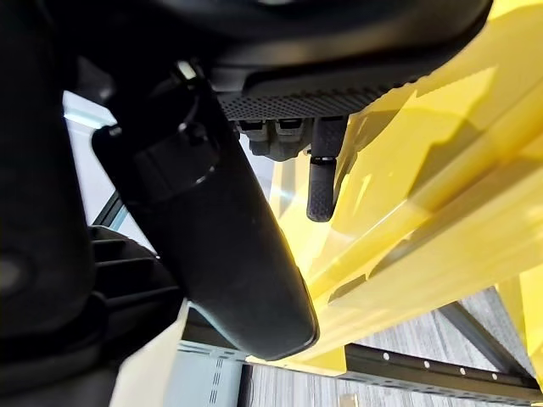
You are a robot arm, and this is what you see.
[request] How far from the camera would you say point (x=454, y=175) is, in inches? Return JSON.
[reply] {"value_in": 3.4}
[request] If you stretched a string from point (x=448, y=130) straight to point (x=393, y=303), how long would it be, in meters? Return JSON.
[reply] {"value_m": 0.079}
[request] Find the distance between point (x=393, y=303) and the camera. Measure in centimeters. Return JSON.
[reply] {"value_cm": 12.0}
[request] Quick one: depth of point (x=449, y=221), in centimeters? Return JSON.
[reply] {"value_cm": 8.0}
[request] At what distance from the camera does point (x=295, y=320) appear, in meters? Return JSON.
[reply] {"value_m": 0.080}
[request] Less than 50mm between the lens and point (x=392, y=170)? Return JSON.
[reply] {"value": false}
